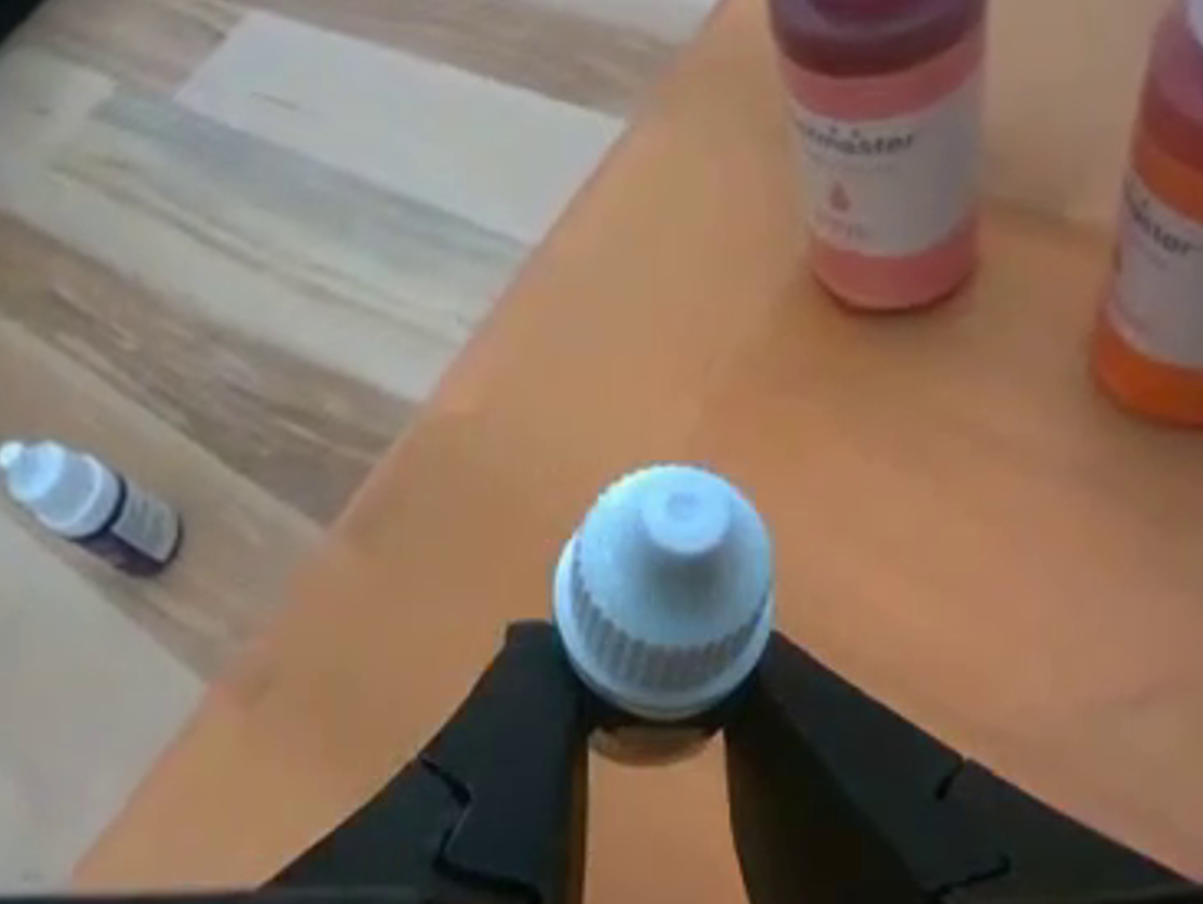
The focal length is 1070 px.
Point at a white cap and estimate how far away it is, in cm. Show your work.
Location: (665, 557)
Endpoints: (557, 593), (770, 593)
Size in pixels = 770 − 557 = 213 px
True size ≈ 1.7 cm
Distance = focal length × true size / size in pixels = 1070 × 1.7 / 213 = 8.5 cm
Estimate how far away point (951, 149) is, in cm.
18.3
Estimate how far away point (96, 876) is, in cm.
22.5
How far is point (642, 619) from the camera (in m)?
0.08
